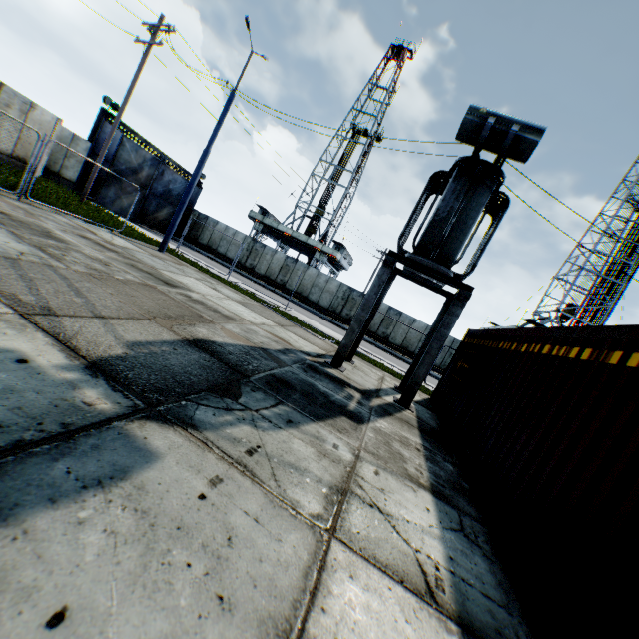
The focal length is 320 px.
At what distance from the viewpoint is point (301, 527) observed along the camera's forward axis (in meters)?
2.54

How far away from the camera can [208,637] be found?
155 centimetres

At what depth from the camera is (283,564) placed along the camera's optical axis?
2135 mm

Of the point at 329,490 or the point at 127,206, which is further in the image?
the point at 127,206

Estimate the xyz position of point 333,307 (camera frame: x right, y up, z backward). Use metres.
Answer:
(1.35, 1.16, -29.69)

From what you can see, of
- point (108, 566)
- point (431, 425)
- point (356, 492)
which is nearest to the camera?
point (108, 566)

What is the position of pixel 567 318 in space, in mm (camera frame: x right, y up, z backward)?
(26258, 158, -33812)

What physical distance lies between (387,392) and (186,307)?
19.5 ft

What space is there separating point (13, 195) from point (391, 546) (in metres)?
15.7

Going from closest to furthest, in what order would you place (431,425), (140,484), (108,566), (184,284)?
(108,566), (140,484), (431,425), (184,284)

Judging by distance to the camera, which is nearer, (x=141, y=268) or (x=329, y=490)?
(x=329, y=490)

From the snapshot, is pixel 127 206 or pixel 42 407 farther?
pixel 127 206

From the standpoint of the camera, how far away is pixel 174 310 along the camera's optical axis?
6691mm

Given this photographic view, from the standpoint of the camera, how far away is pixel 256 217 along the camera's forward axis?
41312mm

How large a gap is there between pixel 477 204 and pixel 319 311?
72.7 ft

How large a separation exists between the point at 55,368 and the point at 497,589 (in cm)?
460

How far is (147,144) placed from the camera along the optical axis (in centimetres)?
2558

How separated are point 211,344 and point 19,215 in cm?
682

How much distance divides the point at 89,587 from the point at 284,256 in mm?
30567

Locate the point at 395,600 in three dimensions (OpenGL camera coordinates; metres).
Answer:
(0.55, -2.03, -2.31)

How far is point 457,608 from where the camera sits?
2527 mm

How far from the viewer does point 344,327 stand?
2636 centimetres

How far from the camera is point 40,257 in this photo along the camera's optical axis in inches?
226
